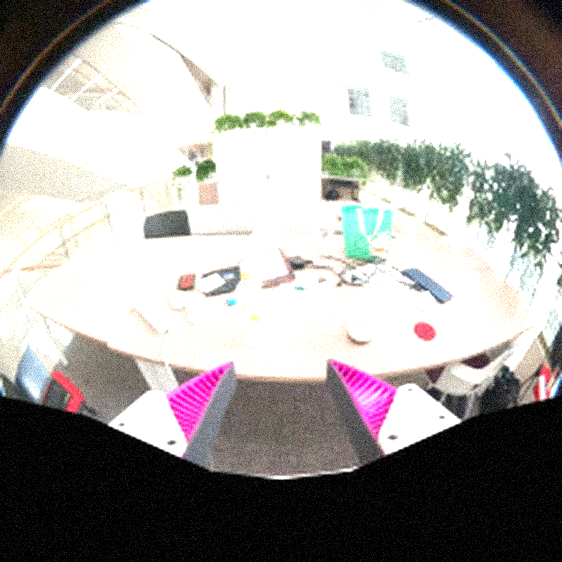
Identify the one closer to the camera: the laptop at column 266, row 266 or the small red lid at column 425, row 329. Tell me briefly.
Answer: The small red lid, it seems.
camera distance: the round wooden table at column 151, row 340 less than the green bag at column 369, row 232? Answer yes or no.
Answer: yes
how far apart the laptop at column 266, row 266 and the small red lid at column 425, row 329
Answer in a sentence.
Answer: I'd say 682 millimeters.
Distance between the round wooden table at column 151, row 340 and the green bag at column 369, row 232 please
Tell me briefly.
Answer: About 1002 millimeters, straight-line.
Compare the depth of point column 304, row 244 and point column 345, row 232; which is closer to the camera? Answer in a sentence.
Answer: The closer one is point column 345, row 232.
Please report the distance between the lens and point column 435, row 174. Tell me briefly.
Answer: Approximately 2393 millimeters.
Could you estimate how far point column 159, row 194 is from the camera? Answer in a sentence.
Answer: Its depth is about 4356 millimeters.
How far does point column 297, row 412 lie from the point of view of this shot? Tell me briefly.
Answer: Somewhere near 1105 millimeters.
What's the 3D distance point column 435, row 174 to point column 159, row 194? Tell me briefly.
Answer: Around 5608 millimeters, point to point.
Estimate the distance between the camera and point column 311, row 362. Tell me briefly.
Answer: Around 546 millimeters.
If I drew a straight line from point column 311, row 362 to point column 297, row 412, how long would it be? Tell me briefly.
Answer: Roughly 786 millimeters.
